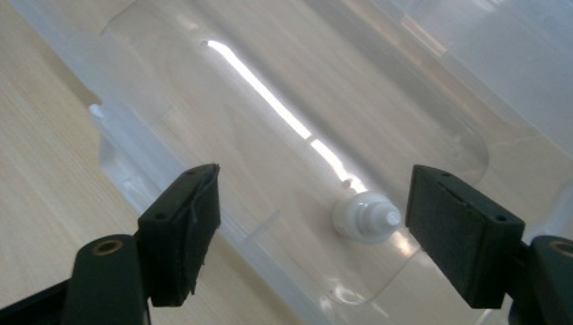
**Is the width of the small white nozzle-topped bottle at (365, 218) above 0.096 m?
Options: Yes | No**
No

**Find the distance between the small white nozzle-topped bottle at (365, 218) and the camera.
Options: 0.219 m | 0.132 m**
0.219 m

